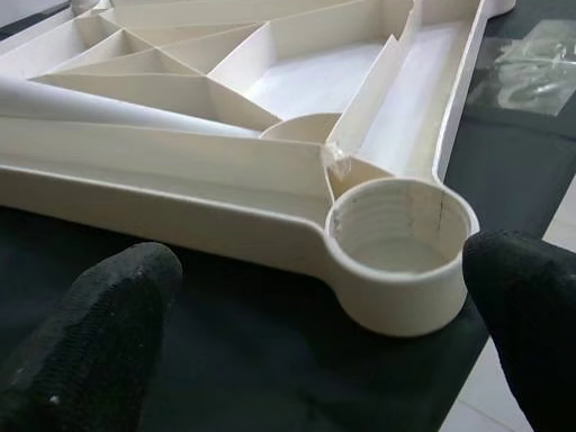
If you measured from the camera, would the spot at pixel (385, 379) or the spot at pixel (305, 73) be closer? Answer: The spot at pixel (385, 379)
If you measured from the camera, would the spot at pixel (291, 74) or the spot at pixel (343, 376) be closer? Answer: The spot at pixel (343, 376)
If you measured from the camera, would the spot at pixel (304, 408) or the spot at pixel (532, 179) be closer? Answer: The spot at pixel (304, 408)
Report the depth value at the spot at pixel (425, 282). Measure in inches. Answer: 5.4 inches
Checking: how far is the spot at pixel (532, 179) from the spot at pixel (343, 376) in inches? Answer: 5.6 inches
